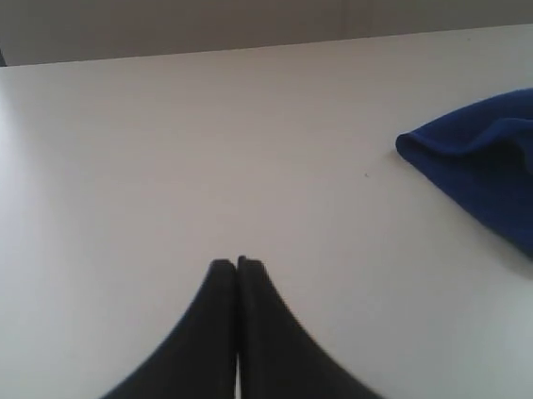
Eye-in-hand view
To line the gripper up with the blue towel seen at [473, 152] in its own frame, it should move 0.21 meters to the right and 0.05 meters down.
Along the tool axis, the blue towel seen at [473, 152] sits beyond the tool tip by 0.28 meters.
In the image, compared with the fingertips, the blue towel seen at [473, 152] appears higher.
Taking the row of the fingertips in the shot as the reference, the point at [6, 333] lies below it.
